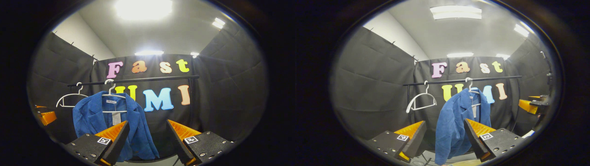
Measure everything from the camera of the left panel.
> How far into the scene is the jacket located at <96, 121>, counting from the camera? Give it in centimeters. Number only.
26.3
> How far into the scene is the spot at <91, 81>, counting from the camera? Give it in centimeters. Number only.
108.6
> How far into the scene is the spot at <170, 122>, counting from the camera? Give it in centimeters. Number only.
13.3
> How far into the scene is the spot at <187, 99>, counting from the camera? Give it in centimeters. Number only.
92.1
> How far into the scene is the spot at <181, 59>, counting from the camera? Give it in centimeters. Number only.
123.1
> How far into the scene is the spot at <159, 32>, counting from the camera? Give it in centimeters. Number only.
180.2
